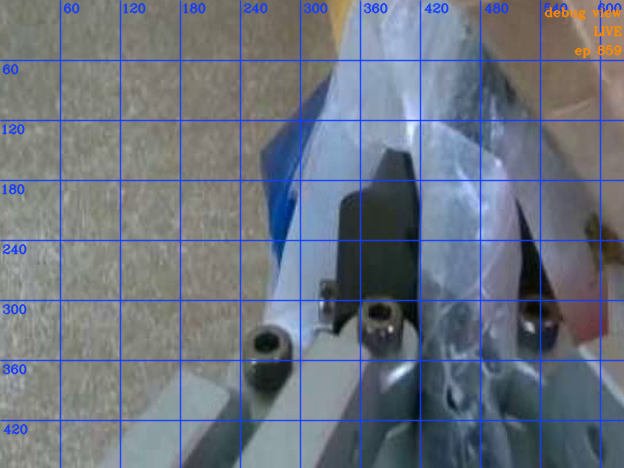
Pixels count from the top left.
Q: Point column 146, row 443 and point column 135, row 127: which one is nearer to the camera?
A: point column 146, row 443
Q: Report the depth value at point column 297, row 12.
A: ~0.559 meters
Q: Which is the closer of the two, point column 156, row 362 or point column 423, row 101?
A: point column 423, row 101
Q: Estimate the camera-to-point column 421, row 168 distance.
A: ~0.117 meters
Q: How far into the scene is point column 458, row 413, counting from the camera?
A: ~0.100 meters
